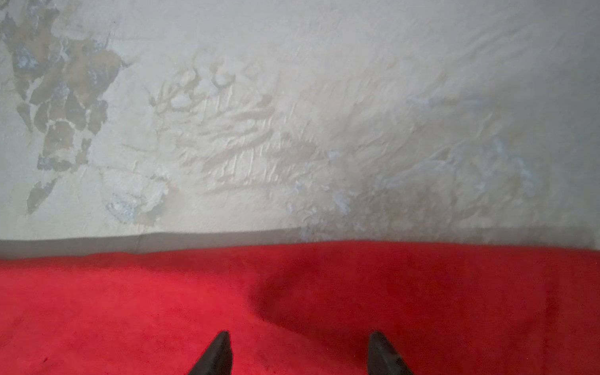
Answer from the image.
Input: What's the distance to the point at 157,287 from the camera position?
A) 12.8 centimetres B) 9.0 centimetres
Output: A)
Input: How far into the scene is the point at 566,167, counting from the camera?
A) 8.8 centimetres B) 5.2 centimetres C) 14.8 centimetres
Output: A)
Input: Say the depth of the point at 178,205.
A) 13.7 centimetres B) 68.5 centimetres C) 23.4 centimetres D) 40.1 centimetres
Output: A)
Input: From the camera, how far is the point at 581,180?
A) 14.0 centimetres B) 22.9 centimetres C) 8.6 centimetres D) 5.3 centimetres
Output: C)
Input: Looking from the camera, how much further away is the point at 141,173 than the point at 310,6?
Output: 2.5 centimetres.
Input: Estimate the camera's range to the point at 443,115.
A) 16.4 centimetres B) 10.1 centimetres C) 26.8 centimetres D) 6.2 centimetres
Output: B)
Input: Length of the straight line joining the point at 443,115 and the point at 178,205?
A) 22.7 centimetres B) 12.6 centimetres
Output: B)
